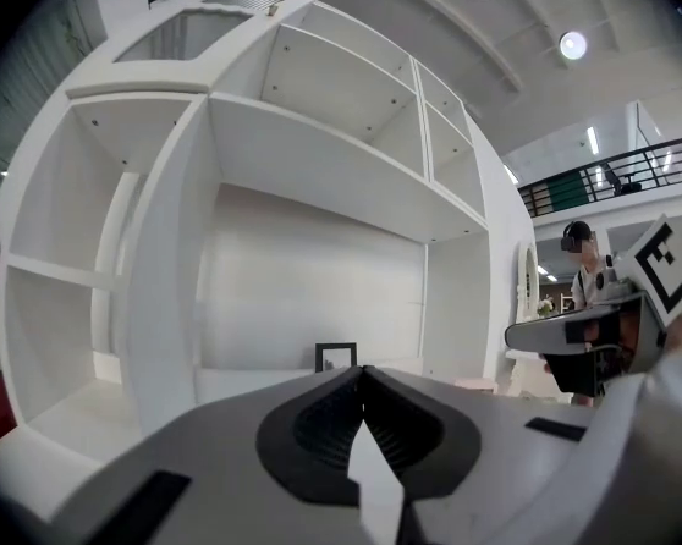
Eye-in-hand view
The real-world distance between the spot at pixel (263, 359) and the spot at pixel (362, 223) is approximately fifty centimetres.
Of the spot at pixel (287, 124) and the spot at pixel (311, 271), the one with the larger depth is the spot at pixel (311, 271).
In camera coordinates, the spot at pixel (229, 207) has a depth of forty-five centimetres.
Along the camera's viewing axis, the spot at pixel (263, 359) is forty-four centimetres out.
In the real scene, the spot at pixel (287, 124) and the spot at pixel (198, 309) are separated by forty-four centimetres, point to point.
